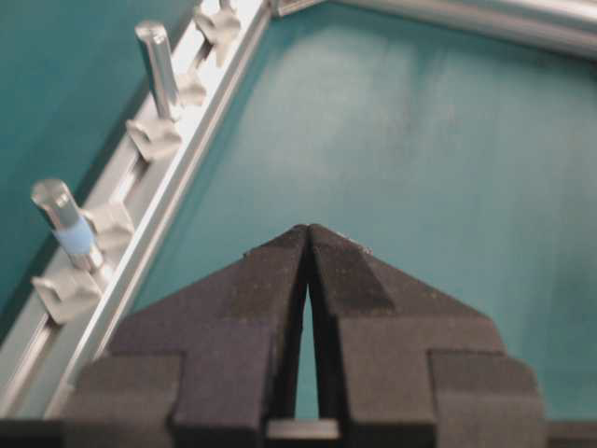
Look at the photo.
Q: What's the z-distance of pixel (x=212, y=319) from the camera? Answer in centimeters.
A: Estimated at 8.4 centimeters.
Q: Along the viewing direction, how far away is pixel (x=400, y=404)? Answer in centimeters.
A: The camera is 6.7 centimeters from pixel (x=400, y=404).
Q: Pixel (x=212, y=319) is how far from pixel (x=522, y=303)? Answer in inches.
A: About 8.7 inches, straight-line.
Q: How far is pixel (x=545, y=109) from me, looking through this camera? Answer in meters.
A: Estimated at 0.330 meters.
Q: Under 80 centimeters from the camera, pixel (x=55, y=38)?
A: Yep
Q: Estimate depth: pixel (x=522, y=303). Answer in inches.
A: 10.6 inches from the camera.
